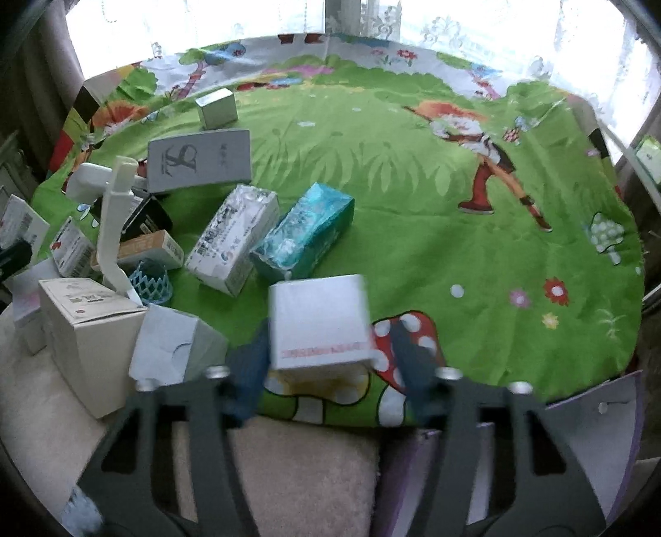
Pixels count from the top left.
What's farther from the viewpoint: point (536,380) or point (488,262)?
point (488,262)
I need to know if point (447,130) is closer than 56 centimeters to the camera. Reply YES or NO.
YES
What is the distance between the camera and point (282,368), in centimeters?
9.2 centimeters
Give the depth of point (332,246) relative to the camera. In centimeters, please.
17.1 centimeters
How far back from the lens is point (317,264), in centimeters?
16.3 centimeters
How far from the camera would you say point (227,209) is, in centimeters?
15.7 centimeters
Point (332,246) and point (317,264): distance, in centimeters?
1.7 centimeters
